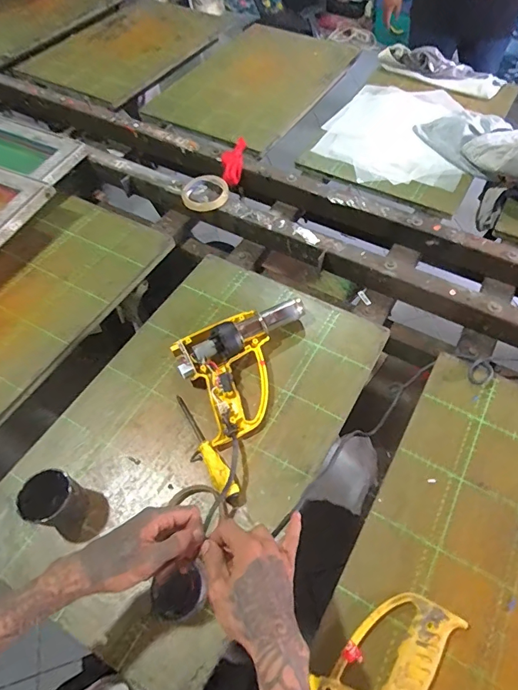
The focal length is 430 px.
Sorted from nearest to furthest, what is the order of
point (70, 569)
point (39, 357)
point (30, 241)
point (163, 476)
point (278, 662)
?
point (278, 662) < point (70, 569) < point (163, 476) < point (39, 357) < point (30, 241)

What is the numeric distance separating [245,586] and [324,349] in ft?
1.319

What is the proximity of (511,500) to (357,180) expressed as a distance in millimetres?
744

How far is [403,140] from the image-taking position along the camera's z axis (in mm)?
1009

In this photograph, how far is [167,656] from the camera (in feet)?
1.800

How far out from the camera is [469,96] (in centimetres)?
112.9

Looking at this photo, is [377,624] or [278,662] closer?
[278,662]

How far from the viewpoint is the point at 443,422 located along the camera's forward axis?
2.138 ft

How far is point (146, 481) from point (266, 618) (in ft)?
1.001

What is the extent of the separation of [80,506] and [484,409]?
60.7 centimetres

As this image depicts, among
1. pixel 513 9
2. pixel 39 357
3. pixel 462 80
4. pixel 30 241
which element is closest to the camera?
pixel 39 357

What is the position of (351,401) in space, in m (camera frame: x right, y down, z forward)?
(0.153, 0.090, 0.685)

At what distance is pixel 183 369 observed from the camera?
2.300 ft

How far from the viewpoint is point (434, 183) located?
946mm

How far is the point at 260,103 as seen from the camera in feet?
3.934

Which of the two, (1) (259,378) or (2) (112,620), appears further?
(1) (259,378)

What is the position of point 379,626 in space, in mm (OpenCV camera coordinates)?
(151, 344, 527)

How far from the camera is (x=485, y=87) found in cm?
112.4

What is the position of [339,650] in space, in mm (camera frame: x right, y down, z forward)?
(99, 361, 516)

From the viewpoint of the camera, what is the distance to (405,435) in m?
0.648

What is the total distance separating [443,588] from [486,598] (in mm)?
53

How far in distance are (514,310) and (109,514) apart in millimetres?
710

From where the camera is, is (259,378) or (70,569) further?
(259,378)
